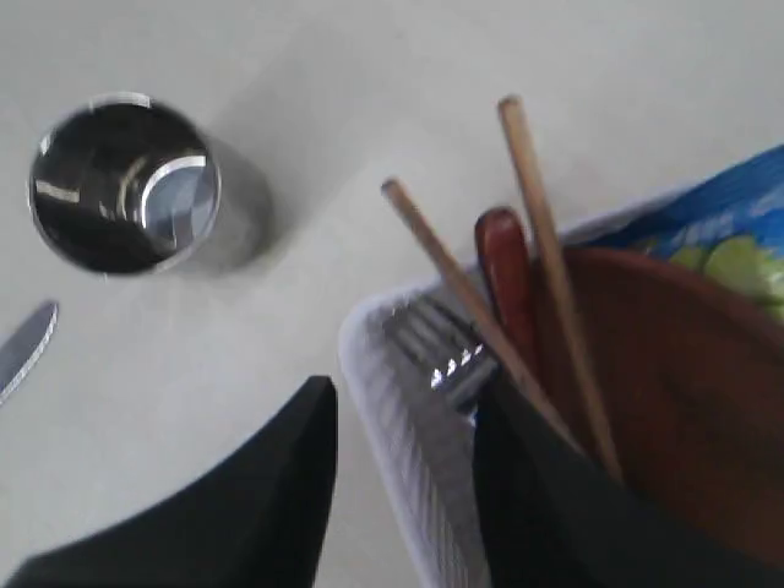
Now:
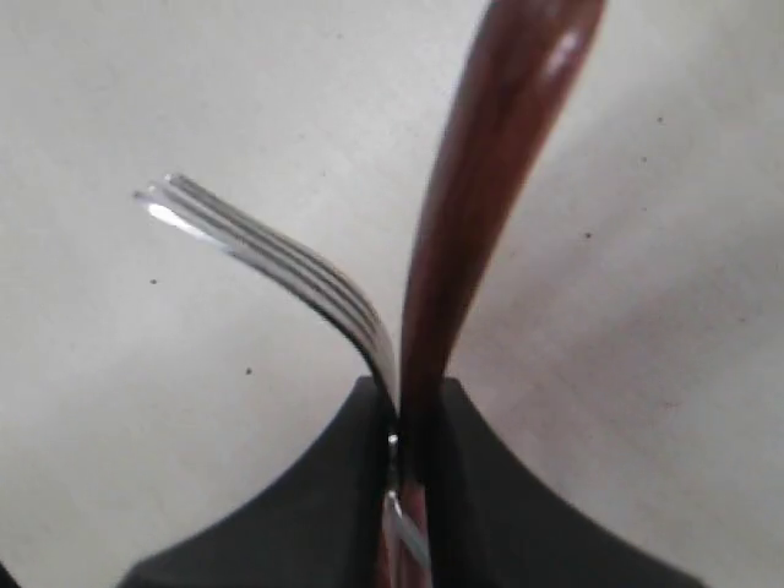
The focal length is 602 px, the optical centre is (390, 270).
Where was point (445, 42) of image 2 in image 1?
out of view
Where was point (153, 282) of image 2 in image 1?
out of view
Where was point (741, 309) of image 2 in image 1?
out of view
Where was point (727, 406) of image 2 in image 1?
out of view
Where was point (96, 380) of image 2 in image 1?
out of view
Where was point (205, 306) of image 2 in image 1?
out of view
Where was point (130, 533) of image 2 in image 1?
out of view
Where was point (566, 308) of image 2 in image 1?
out of view
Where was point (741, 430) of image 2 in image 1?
out of view
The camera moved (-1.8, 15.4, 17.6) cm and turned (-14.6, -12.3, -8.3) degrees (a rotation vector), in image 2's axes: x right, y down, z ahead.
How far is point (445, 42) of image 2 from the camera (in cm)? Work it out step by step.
In image 1: out of view, so can't triangulate
Depth: about 14.5 cm
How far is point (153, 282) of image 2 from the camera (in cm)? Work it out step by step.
In image 1: out of view, so can't triangulate
Depth: about 18.0 cm
